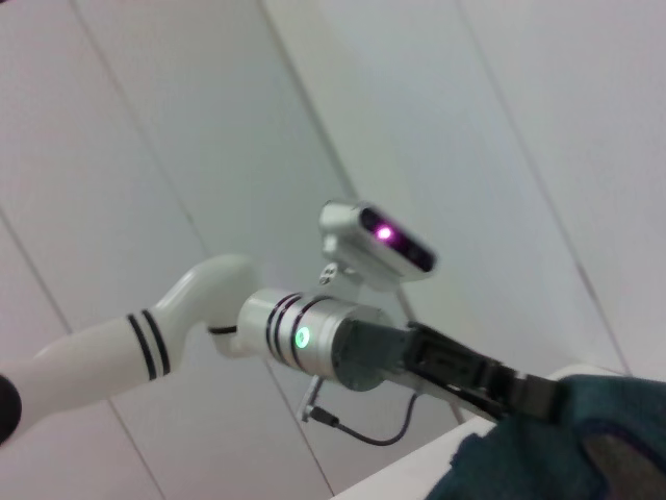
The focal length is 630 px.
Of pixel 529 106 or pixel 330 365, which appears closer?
pixel 330 365

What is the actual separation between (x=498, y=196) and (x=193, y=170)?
769mm

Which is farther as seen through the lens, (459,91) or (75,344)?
(459,91)

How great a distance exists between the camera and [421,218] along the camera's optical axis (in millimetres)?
1060

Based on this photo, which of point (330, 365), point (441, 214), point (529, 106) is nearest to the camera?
point (330, 365)

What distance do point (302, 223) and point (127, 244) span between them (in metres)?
0.376

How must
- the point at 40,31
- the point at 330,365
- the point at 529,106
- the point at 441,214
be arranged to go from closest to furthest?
the point at 330,365, the point at 529,106, the point at 441,214, the point at 40,31

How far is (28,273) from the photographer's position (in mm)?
1344

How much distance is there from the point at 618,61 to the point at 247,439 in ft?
3.766

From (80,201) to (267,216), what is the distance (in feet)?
1.286

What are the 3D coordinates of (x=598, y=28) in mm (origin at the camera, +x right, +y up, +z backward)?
(207, 179, -510)

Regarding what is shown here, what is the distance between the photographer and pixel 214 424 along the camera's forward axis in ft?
4.598

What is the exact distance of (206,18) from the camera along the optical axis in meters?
1.319

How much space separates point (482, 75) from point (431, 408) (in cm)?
92.6

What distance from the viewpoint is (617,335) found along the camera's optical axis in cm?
71.2

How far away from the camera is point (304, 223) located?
138.2 centimetres

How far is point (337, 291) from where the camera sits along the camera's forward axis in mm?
461

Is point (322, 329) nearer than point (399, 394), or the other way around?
point (322, 329)

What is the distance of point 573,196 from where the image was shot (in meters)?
0.653

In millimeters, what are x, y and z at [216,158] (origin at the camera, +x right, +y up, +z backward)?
(-265, 201, -1355)

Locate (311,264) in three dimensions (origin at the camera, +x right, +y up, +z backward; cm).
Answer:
(-6.3, -2.6, -138.9)

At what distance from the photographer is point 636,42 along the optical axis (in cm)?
48.4

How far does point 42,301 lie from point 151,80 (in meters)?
0.522
